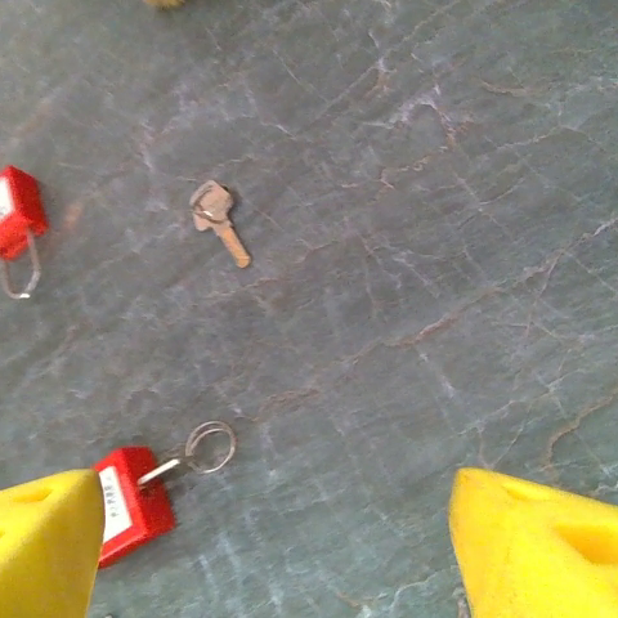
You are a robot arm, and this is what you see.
If the photo is trimmed a little at a time from the bottom, which of the padlock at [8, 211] or the lock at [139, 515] gets cut off first? -> the lock
Splitting the image with a vertical line between the padlock and the lock, is the padlock in the right or left part? -> left
A vertical partition drawn in the image halfway between the lock and the padlock splits the picture in two. Which part holds the padlock: right or left? -> left
With scissors working up from the picture's bottom, which of the padlock or the lock do they reach first? -> the lock
